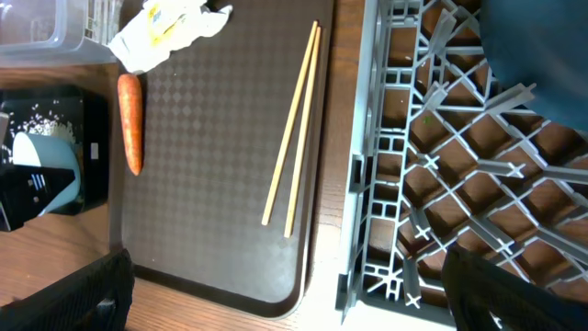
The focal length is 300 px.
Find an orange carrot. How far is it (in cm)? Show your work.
Position in the image: (130, 84)
Opposite edges: (128, 73), (136, 175)
Apparent span = sqrt((136 - 128)^2 + (175 - 73)^2) = 102 px
Actual span: about 13.8 cm
Distance = focal length * actual span / apparent span = 300 * 13.8 / 102 = 40.6 cm
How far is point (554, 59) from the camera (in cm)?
19.0
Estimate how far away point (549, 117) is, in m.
0.221
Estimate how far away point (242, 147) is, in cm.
36.7
